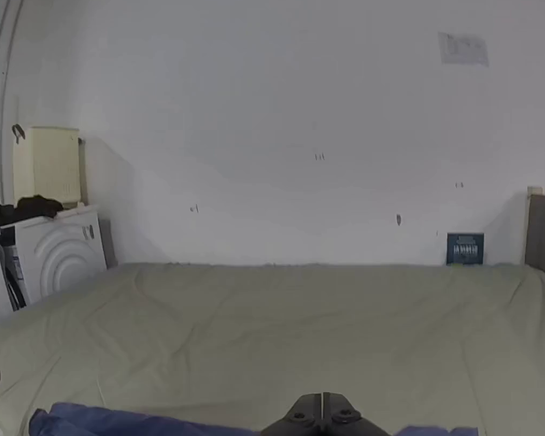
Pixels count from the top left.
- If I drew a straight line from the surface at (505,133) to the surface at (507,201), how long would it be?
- 12.4 inches
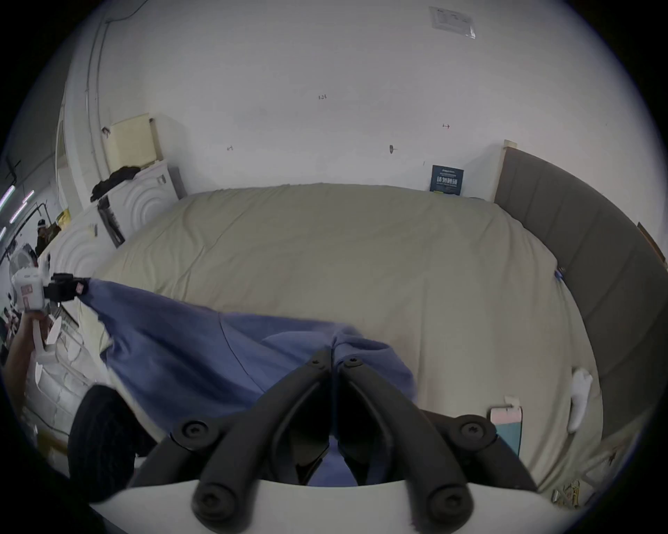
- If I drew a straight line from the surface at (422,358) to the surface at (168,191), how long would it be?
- 70.8 inches
